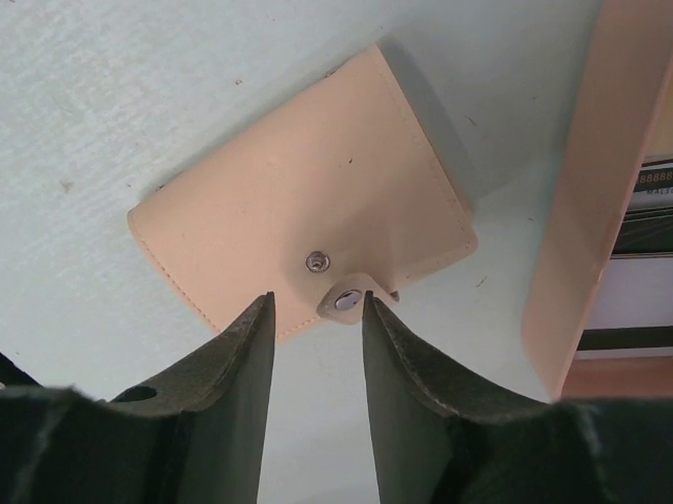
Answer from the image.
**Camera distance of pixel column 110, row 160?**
159 millimetres

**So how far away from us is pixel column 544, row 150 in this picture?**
167 millimetres

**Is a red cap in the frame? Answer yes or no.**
No

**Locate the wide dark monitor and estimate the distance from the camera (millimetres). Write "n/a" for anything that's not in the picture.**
n/a

